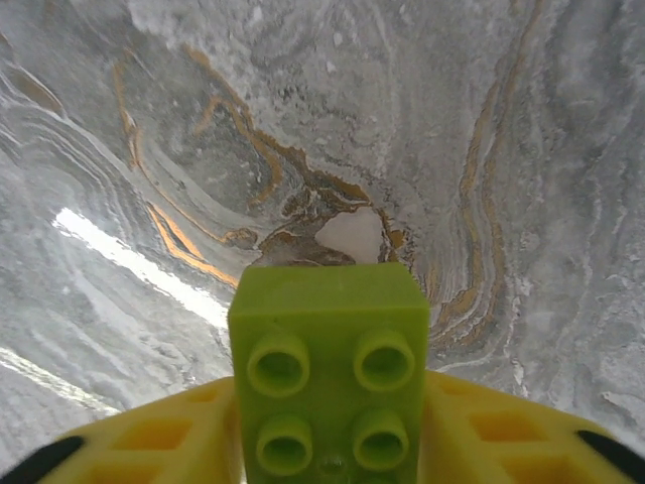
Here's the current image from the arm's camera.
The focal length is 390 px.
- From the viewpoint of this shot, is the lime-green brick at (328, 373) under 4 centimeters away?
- No.
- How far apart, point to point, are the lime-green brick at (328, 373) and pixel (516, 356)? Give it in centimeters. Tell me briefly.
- Best guess: 9.4 centimeters.
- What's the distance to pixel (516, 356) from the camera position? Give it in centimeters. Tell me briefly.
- Close to 13.3 centimeters.
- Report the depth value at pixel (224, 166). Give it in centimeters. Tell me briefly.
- Approximately 10.9 centimeters.
